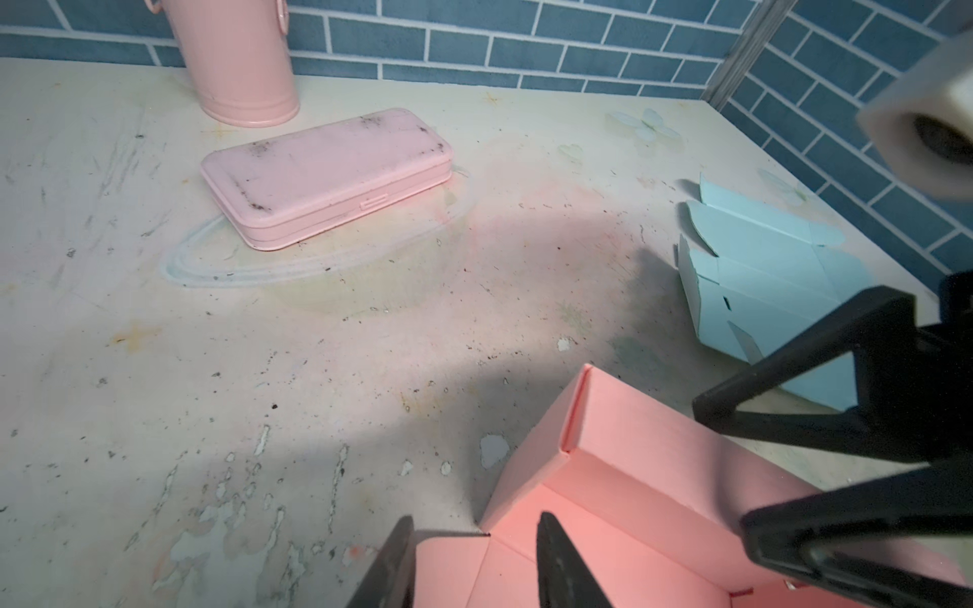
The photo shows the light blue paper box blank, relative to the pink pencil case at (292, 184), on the right.
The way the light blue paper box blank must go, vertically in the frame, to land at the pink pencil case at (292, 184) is up.
